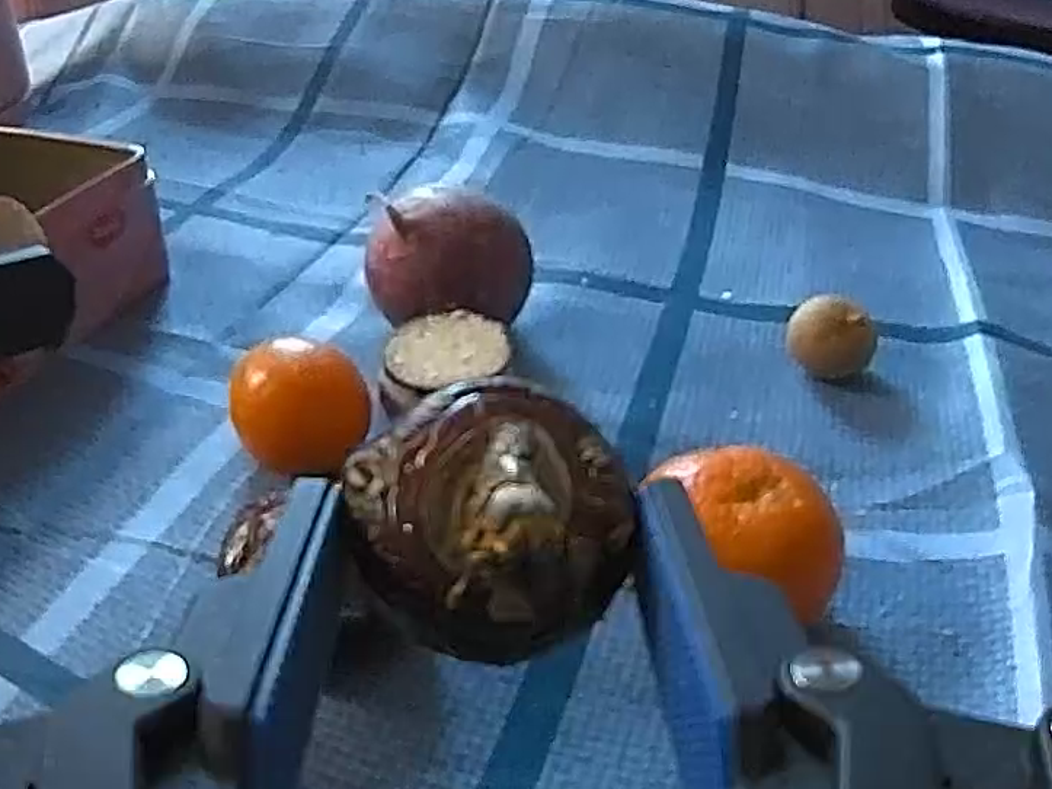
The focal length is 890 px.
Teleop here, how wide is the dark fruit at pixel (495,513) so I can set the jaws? Approximately 1.4 inches.
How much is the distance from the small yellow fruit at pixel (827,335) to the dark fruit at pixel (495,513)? The distance is about 7.0 inches.
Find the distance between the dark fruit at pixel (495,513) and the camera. 4.2 inches from the camera.
